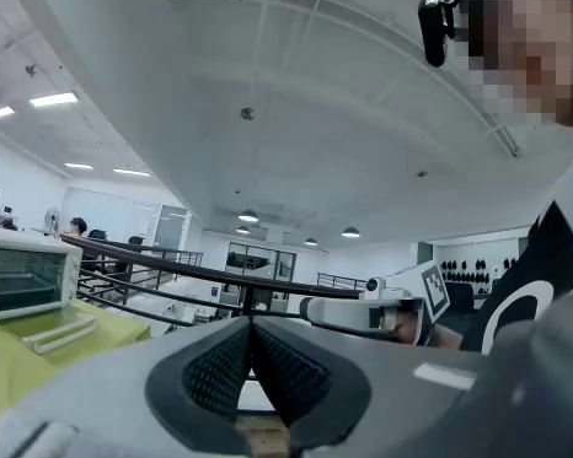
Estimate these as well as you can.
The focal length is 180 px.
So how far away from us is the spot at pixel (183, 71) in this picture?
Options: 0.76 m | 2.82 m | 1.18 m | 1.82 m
1.82 m

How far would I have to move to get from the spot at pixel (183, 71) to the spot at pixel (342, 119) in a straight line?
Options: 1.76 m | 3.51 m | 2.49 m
2.49 m

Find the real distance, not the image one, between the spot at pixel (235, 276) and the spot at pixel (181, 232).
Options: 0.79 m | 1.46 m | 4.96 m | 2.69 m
4.96 m

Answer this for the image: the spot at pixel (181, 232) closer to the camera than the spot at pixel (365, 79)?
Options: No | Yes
No

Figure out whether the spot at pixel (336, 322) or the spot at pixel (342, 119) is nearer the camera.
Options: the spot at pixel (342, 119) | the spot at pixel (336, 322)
the spot at pixel (336, 322)

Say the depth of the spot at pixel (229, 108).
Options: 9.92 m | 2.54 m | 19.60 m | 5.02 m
2.54 m

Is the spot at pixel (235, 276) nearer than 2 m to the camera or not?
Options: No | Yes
Yes

